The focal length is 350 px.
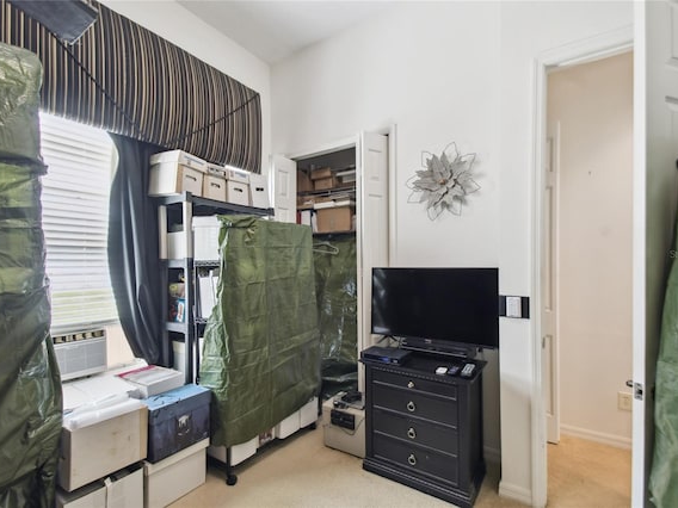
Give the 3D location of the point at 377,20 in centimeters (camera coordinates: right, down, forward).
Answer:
(32, -195, 292)

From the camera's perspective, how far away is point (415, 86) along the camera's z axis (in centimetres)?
272

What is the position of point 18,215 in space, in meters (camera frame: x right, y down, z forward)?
(-1.26, -0.15, 1.33)

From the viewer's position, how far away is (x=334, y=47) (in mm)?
3162

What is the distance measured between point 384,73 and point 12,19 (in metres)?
2.36

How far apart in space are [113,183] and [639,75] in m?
2.70

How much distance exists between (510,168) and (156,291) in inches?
96.4

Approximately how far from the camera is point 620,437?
2.52 meters

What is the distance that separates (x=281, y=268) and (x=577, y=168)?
2350 mm

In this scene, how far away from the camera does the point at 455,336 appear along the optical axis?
2.27 meters

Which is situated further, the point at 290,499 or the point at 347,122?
the point at 347,122

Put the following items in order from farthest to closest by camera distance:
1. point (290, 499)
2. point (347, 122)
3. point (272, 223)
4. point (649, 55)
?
point (347, 122), point (272, 223), point (290, 499), point (649, 55)

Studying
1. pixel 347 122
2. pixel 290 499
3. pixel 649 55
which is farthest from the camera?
pixel 347 122

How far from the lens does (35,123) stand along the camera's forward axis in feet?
4.54

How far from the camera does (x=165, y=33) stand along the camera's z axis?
2.54 meters

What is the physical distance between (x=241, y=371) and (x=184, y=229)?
998mm

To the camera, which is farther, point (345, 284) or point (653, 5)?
point (345, 284)

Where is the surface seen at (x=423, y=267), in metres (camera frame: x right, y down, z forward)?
(0.60, 0.10, 2.52)

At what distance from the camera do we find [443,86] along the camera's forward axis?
8.51ft

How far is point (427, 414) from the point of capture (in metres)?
2.08

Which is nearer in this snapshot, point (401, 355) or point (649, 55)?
point (649, 55)

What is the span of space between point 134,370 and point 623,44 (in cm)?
337

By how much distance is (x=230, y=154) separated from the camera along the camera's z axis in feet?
9.67
